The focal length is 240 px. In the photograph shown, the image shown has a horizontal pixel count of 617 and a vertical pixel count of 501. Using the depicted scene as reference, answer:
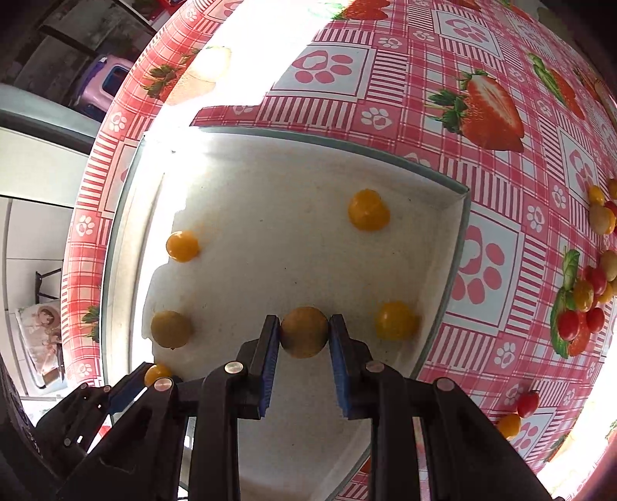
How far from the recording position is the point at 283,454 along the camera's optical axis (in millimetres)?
134

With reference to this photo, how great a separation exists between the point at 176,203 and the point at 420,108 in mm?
186

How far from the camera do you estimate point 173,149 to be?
0.509 ft

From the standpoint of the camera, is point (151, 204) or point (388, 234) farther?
point (151, 204)

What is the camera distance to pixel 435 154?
0.387ft

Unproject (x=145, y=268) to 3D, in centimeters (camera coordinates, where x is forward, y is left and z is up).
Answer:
(16.2, 12.7, -0.5)

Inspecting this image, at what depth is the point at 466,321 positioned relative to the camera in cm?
11.3

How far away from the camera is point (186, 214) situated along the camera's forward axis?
0.500 ft

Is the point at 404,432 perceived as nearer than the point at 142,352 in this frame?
Yes

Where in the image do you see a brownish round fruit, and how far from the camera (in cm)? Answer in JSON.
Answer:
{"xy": [304, 332], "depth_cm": 10.9}

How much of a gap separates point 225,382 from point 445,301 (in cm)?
9.1

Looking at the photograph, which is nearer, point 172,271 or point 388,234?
point 388,234

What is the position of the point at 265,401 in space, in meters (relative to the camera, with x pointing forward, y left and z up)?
(0.070, 0.013, -0.047)

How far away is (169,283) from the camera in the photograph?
0.155 m

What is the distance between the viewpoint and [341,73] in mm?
132

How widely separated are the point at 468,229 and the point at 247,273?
0.135 m

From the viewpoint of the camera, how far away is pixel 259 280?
0.138m

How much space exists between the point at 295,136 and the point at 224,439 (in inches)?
4.86
